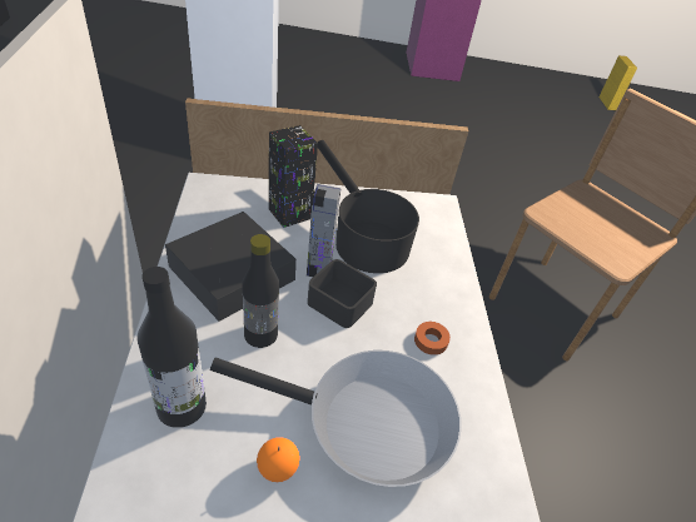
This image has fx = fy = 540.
Is the bottle @ (170,354) located more distant from the camera compared to the pot @ (372,222)?
(A) Yes
(B) No
=> (B)
So which is further, the box @ (292,174) or the spot at (16,140)?
(A) the box @ (292,174)
(B) the spot at (16,140)
=> (A)
How far does the box @ (292,174) sit from the pot @ (372,222)?
(A) 23.3 centimetres
(B) 12.6 centimetres
(C) 79.8 centimetres
(D) 43.1 centimetres
=> (A)
What's the distance from my viewpoint to the spot at (384,235)?
(A) 121.4 centimetres
(B) 49.6 centimetres
(C) 77.6 centimetres
(D) 190.0 centimetres
=> (A)
How distant is the spot at (16,140) from the bottle @ (170,354)?
(A) 83.3 centimetres
(B) 43.5 centimetres
=> (B)
Which of these two is further from the camera: the spot at (447,458), the spot at (363,302)?
(A) the spot at (447,458)
(B) the spot at (363,302)
=> (B)
Please compare the spot at (50,417) and the spot at (192,5) and say which is nearer to the camera.
(A) the spot at (192,5)
(B) the spot at (50,417)
=> (B)
